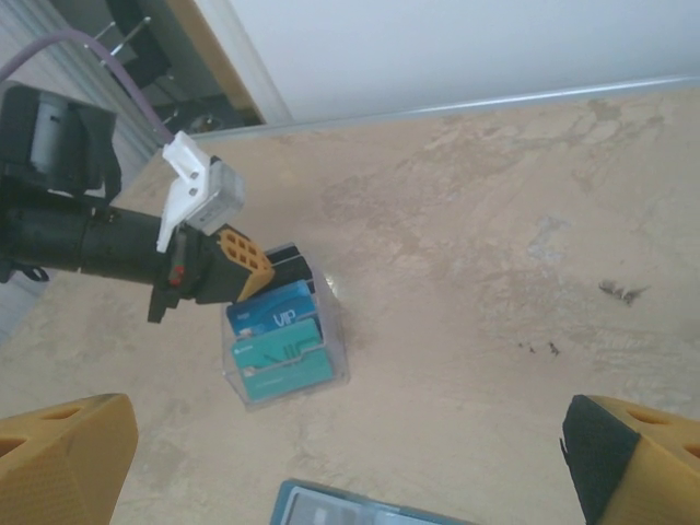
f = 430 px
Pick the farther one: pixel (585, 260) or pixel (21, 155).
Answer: pixel (585, 260)
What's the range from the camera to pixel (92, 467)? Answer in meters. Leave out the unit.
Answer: 0.081
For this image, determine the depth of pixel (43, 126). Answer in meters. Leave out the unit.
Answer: 0.279
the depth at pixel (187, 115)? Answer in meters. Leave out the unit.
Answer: 2.923
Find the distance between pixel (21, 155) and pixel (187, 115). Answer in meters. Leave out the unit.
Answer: 2.937
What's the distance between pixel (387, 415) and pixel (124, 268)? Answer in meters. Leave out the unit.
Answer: 0.242
